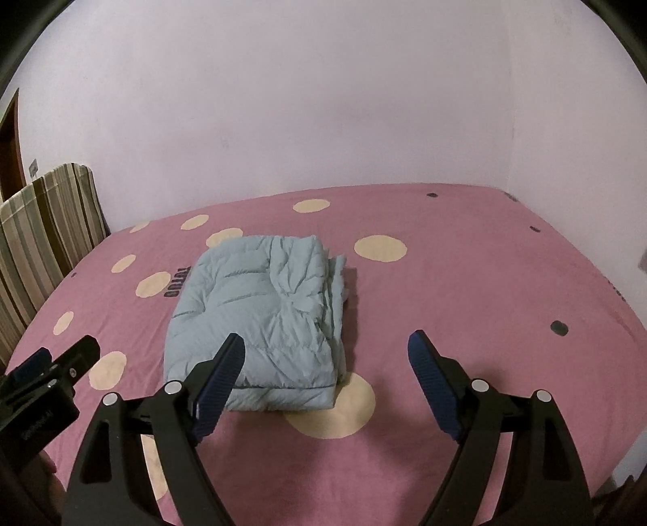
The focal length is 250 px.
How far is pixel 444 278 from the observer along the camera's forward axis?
0.41m

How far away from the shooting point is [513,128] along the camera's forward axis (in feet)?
2.08

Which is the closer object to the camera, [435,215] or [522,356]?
[522,356]

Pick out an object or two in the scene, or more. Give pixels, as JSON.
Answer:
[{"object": "striped cushion", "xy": [44, 226]}]

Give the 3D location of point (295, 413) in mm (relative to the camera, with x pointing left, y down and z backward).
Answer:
(34, 159, -249)

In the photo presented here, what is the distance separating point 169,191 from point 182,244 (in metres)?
0.40

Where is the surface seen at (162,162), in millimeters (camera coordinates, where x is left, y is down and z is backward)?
(654, -440, -774)

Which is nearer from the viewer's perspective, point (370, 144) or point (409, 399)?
point (409, 399)

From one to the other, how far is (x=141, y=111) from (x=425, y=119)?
3.515 feet

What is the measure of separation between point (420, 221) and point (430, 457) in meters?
0.52

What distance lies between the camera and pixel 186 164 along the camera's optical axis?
31.21 inches

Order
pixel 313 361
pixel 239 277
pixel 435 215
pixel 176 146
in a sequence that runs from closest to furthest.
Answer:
1. pixel 313 361
2. pixel 239 277
3. pixel 435 215
4. pixel 176 146

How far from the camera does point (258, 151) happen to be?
2.556 ft

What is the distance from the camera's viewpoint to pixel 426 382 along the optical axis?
98 millimetres

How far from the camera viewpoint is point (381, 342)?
319 millimetres

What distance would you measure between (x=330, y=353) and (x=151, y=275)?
21.02 inches

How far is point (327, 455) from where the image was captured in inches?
8.06

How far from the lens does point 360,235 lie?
0.55m
